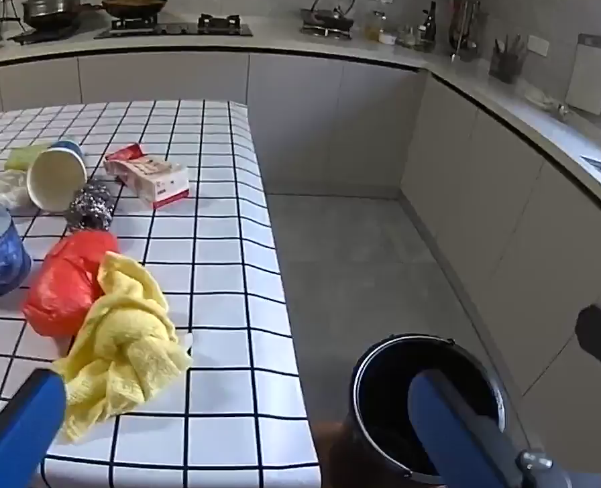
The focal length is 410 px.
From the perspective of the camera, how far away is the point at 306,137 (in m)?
1.931

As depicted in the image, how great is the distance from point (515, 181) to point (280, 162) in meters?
1.132

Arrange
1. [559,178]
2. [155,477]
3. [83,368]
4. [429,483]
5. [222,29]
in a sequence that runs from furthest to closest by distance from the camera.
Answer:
[222,29], [559,178], [429,483], [83,368], [155,477]

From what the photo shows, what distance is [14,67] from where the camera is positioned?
1.388m

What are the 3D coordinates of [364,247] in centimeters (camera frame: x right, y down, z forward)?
(29.5, 1.6, 186.3)

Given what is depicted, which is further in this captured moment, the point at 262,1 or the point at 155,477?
the point at 262,1

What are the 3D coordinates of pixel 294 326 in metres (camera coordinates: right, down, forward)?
(-0.017, 0.292, 1.428)

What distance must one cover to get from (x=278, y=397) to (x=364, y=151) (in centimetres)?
188.9

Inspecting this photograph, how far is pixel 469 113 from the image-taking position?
4.977ft

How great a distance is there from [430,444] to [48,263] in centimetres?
27.0

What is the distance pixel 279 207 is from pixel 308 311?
0.687 m

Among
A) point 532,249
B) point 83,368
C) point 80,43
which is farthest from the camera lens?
point 80,43

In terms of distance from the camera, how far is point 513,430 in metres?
1.181

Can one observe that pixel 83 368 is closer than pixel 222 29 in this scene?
Yes

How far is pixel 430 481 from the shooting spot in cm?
40.1

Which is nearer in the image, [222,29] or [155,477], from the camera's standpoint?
[155,477]

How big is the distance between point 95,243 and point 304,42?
5.427ft

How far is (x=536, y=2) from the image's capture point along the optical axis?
1.571 meters

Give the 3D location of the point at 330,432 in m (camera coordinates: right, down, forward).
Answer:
(0.061, 0.326, 0.658)

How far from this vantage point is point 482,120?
1.431m

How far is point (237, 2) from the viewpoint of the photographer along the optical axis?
75.50 inches

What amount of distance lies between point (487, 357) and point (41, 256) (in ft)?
4.988

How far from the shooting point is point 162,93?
5.426ft
